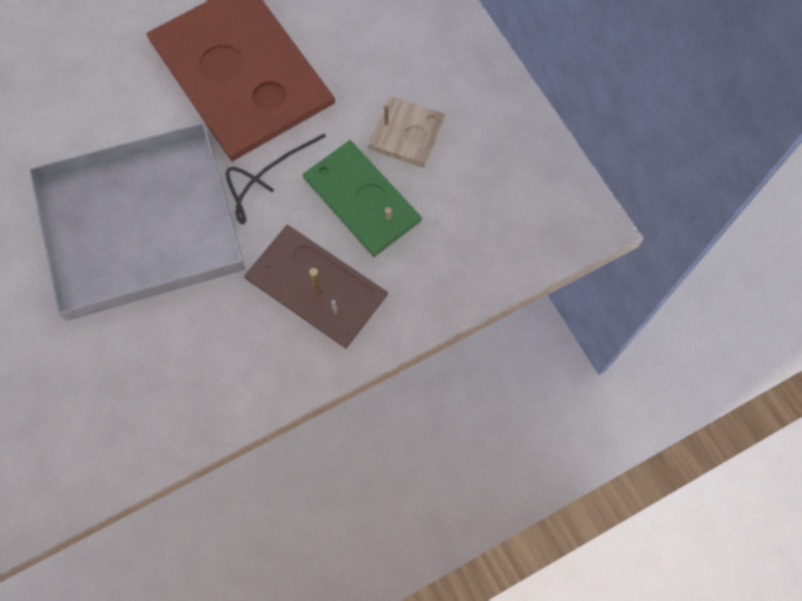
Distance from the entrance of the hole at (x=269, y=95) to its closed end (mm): 9
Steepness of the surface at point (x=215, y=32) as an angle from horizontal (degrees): 0
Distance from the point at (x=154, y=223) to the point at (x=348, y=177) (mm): 241
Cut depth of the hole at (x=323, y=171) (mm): 6
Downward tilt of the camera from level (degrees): 70
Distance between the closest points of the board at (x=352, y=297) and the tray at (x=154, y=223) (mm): 6
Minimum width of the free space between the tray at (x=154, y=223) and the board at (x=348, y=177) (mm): 97
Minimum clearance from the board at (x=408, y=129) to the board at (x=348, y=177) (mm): 12
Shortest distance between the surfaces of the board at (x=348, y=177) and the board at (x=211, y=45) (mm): 60
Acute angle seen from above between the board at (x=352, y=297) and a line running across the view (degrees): 35
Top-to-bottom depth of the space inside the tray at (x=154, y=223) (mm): 25
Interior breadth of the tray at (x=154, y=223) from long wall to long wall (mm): 190
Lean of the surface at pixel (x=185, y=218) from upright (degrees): 90
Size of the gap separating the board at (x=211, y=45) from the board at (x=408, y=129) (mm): 63
